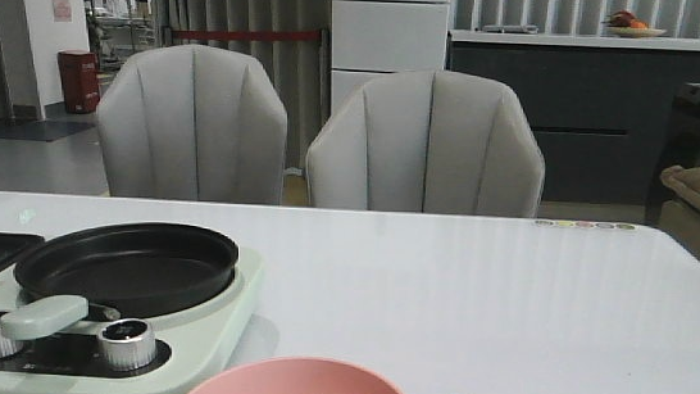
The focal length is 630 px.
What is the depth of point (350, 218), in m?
0.880
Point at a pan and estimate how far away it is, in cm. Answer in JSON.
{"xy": [150, 270], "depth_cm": 53.6}
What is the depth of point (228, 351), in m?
0.441
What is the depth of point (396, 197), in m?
1.362
